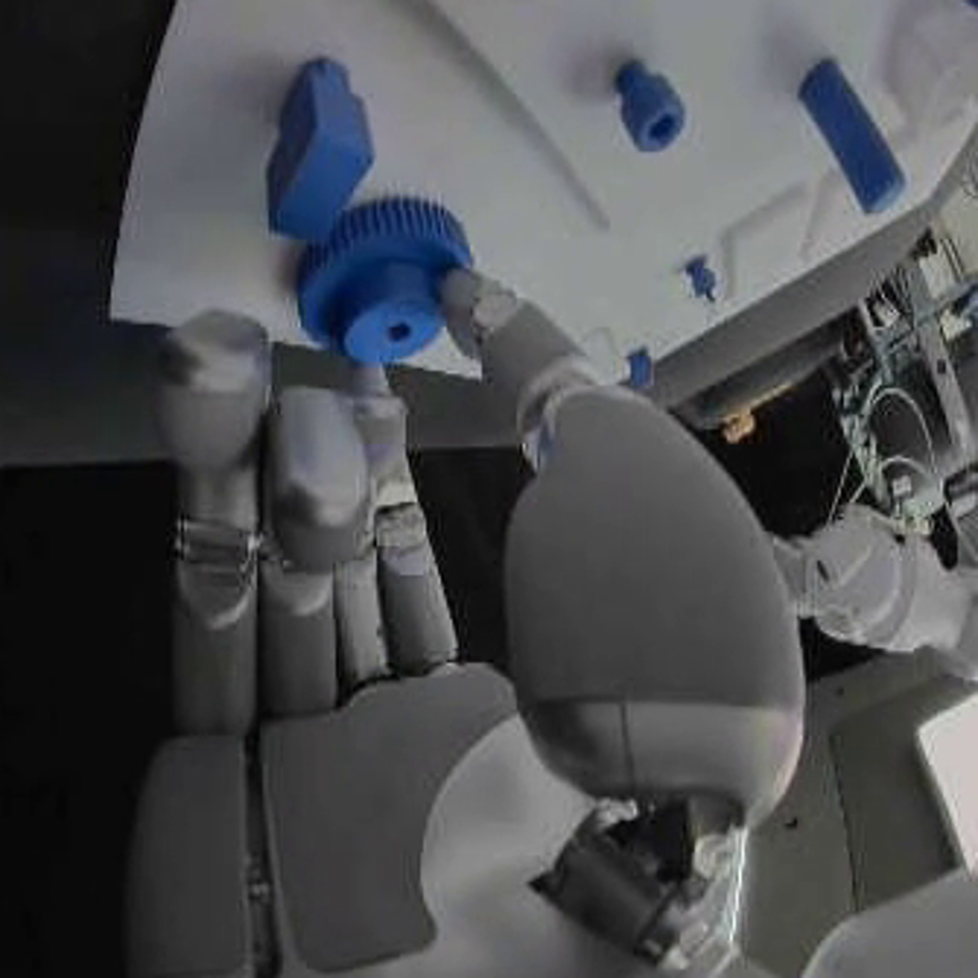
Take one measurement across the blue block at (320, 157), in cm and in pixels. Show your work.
Real size ≈ 3.1 cm
Opposite edges: (301, 243), (342, 67)
Size in the image = √((342 - 301)² + (243 - 67)²) = 181 px
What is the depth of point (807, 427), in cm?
205.5
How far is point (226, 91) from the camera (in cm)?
6.2
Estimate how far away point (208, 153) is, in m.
0.07
